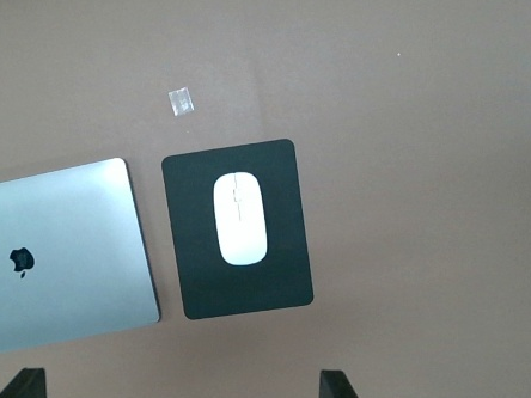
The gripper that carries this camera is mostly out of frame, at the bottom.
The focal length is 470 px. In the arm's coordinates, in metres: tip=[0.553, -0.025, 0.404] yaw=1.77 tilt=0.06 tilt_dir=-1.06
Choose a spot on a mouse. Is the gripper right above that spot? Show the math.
Mouse: pixel (239, 212)
Where the gripper would land: (224, 220)
Gap right in the picture ≈ 0.018 m
Gap up in the picture ≈ 0.011 m
Picture right, in the arm's axes = (cos(yaw), sin(yaw)) = (cos(1.77), sin(1.77)) = (-0.198, 0.980)
Picture up, in the arm's axes = (-sin(yaw), cos(yaw)) = (-0.980, -0.198)
Move = gap right × picture right + gap up × picture up = 0.018 × (-0.198, 0.980) + 0.011 × (-0.980, -0.198) = (-0.014, 0.015) m
Target = tip + move = (0.553, -0.025) + (-0.014, 0.015) = (0.539, -0.010) m
Distance to move = √((-0.014)² + 0.015²) = 0.021 m
Lined up (within 0.02 m)? 0.021 ≥ 0.02, so no
